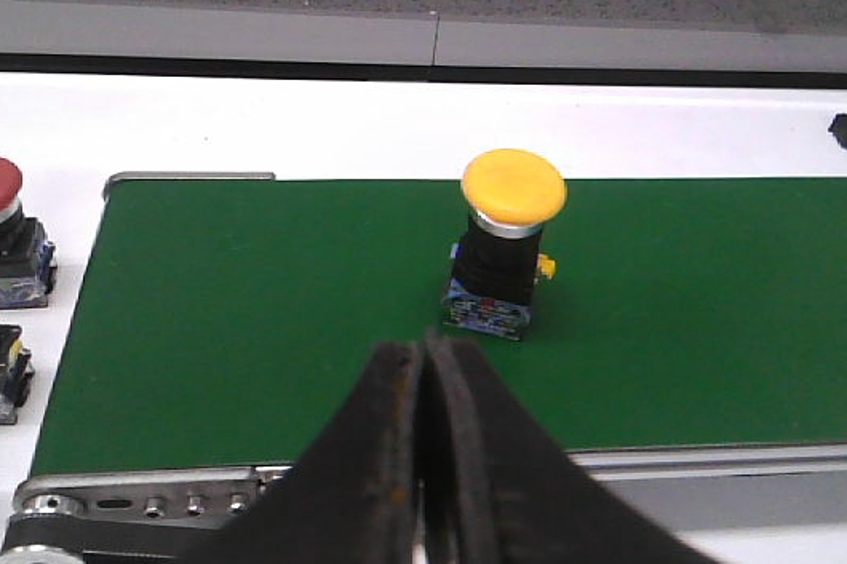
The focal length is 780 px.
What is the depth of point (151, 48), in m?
0.544
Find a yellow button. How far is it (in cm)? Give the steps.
Position in the image: (510, 184)
Edge pixels: (462, 186), (564, 186)
Span in the image = 564 - 462 = 102 px
True span ≈ 3.7 cm
Distance = focal length · true span / span in the image = 780 · 3.7 / 102 = 28.3 cm
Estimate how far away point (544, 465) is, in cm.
8.0
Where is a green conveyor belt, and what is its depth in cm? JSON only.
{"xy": [739, 310], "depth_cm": 34.3}
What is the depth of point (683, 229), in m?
0.378
